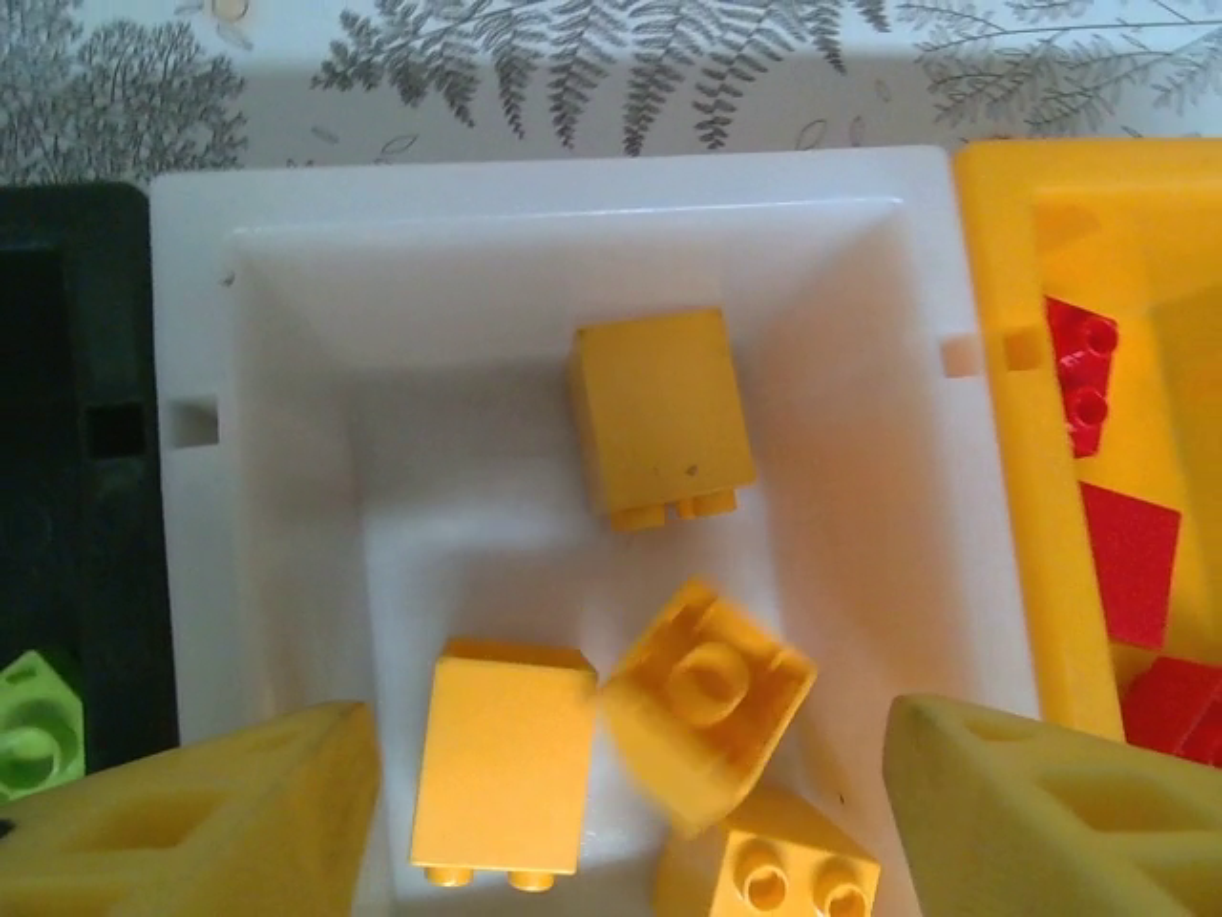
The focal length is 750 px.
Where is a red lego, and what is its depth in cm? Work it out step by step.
Pixel: (1135, 533)
Endpoints: (1113, 637), (1131, 497)
Apparent size = √((1131 - 1113)² + (637 - 497)²) = 141 px
Physical size ≈ 3.1 cm
Distance from the camera = focal length × physical size / apparent size = 750 × 3.1 / 141 = 16.5 cm
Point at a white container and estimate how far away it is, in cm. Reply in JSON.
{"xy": [375, 497], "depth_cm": 17.3}
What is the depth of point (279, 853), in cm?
6.9
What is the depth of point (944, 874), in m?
0.08
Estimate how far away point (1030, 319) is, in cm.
11.6
